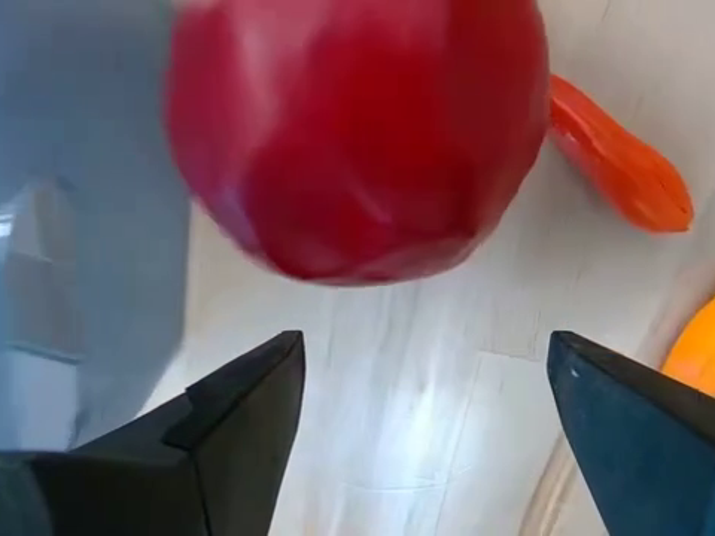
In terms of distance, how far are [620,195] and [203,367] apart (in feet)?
0.447

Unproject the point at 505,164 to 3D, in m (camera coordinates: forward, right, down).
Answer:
(0.077, 0.024, -0.017)

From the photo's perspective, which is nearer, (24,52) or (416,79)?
(416,79)

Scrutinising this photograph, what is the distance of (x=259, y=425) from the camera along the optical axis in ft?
0.255

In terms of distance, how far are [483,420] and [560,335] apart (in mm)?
63

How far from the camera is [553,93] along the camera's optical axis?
108 millimetres

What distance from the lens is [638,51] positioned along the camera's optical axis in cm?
10.6

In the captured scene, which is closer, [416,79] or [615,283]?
[416,79]

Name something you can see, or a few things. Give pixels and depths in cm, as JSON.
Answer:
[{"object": "red tomato", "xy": [358, 136], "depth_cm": 6.8}]

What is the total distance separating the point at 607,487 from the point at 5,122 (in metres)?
0.175

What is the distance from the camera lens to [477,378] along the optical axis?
0.484 ft

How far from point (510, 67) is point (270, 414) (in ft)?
0.223

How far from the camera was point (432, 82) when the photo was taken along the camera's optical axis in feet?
0.216

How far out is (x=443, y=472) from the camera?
16.5cm

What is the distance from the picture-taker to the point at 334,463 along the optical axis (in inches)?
6.78

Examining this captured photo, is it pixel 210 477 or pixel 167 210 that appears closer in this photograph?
pixel 210 477

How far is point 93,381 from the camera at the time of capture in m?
0.177

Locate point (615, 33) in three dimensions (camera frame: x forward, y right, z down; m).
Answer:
(0.105, 0.059, -0.053)
